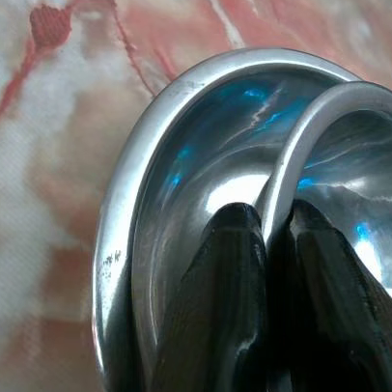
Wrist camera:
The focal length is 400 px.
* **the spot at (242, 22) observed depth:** 0.212 meters
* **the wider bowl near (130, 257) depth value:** 0.098 meters
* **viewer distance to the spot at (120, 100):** 0.156 meters
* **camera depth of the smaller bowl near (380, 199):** 0.151 meters
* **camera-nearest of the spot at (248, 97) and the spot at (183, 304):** the spot at (183, 304)
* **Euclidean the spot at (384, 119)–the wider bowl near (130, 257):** 0.097 meters
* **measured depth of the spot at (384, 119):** 0.129 meters
